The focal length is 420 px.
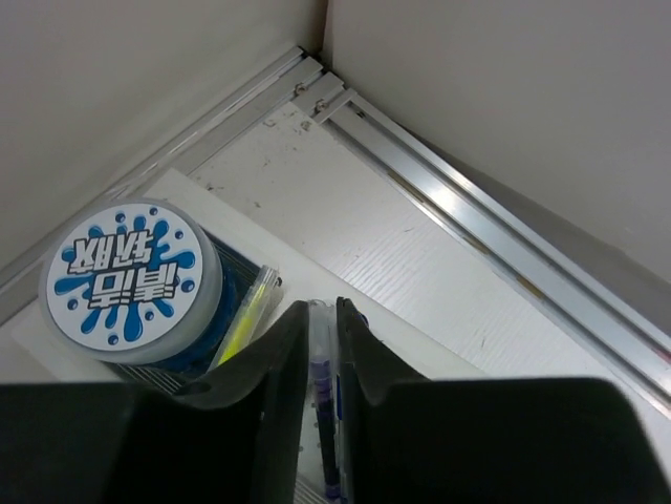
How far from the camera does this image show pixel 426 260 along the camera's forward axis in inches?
13.12

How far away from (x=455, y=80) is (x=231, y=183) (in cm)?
20.4

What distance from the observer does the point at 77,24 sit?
24.8 cm

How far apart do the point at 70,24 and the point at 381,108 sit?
0.861ft

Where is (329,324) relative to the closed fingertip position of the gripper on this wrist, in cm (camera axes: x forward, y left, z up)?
(2.1, -0.2, -0.9)

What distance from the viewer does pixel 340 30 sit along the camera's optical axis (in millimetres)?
385

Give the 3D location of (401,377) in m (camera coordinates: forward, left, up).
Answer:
(0.079, -0.012, -0.023)

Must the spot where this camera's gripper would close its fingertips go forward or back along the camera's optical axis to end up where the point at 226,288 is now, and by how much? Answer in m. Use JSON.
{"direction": "forward", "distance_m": 0.028}

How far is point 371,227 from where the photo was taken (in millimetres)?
342

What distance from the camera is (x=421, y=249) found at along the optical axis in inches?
13.25

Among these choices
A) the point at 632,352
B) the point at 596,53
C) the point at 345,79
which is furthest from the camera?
the point at 345,79

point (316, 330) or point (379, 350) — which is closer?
point (379, 350)

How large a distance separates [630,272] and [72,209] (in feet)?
1.554

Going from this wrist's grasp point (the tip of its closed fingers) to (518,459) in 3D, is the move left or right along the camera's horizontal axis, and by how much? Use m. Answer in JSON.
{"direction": "right", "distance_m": 0.018}

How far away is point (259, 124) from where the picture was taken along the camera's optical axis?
38.2 centimetres

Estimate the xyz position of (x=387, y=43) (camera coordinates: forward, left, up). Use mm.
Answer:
(357, -43, 183)

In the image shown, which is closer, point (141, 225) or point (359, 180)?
point (141, 225)

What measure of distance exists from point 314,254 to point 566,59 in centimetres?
22.0

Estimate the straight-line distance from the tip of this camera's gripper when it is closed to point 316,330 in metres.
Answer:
0.023

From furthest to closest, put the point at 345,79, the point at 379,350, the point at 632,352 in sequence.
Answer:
the point at 345,79, the point at 632,352, the point at 379,350

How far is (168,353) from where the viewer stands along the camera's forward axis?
0.504 ft

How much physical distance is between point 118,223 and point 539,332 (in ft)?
0.969

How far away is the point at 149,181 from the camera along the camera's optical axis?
0.370 m

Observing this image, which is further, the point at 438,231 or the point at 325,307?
the point at 438,231

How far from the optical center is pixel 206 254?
0.507 ft

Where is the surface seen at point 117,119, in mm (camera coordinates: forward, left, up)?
(325, 174, 107)

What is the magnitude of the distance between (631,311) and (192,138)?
1.330ft
